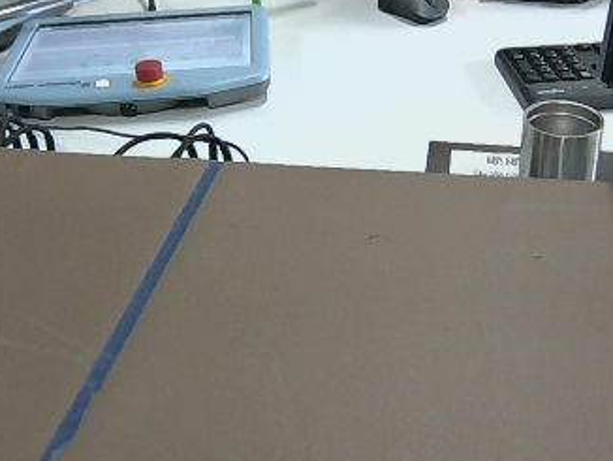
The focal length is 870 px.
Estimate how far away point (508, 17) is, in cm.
112.6
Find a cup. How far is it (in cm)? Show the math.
Pixel: (563, 130)
Edges: (521, 135), (598, 143)
Span in pixels = sqrt((598 - 521)**2 + (143 - 135)**2) = 77 px
Actual span ~ 5.4 cm
Distance = focal length * actual span / span in pixels = 870 * 5.4 / 77 = 61.0 cm
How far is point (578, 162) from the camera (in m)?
0.617
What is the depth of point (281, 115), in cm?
90.4
